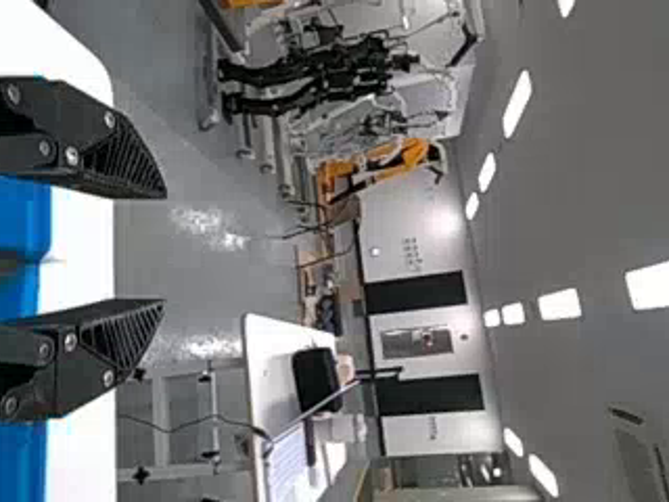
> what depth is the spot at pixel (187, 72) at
Roughly 264.0 centimeters.
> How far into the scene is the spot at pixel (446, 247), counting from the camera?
Roughly 877.0 centimeters.
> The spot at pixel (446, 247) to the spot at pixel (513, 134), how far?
Roughly 326.8 centimeters.
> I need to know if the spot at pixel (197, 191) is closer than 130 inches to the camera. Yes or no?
Yes.
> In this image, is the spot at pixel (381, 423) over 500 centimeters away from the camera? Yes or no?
Yes.
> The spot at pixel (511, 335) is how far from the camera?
Roughly 731.5 centimeters.
